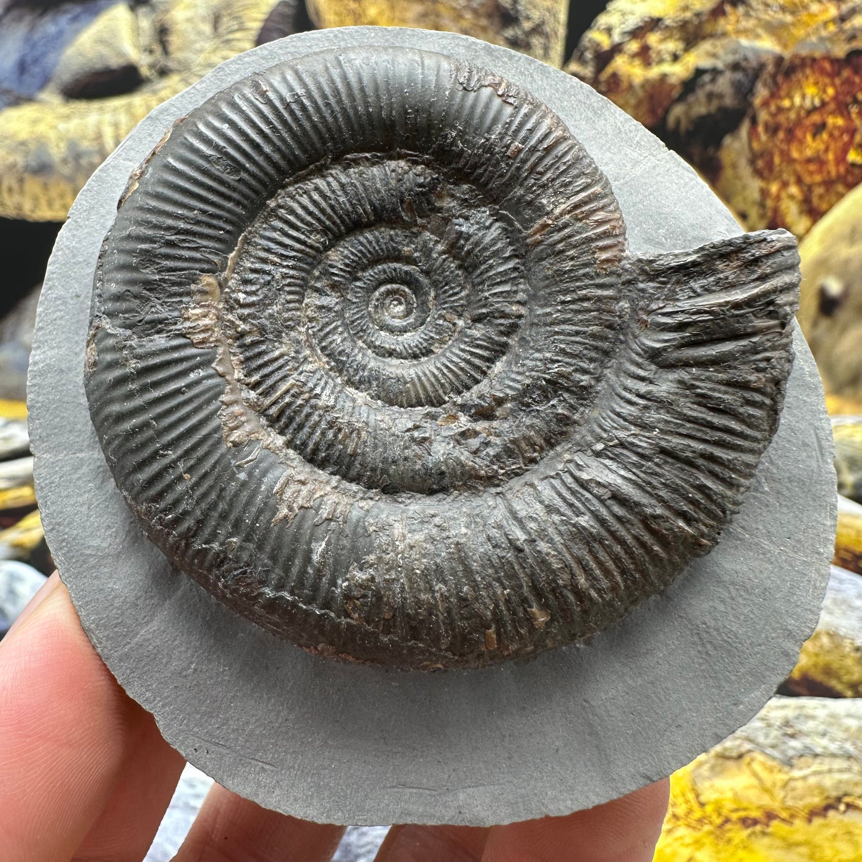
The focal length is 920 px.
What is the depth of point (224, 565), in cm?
9.7
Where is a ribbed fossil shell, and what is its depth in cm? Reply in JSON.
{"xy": [422, 364], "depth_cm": 9.9}
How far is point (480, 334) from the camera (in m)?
0.10
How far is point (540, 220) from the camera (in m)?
0.10
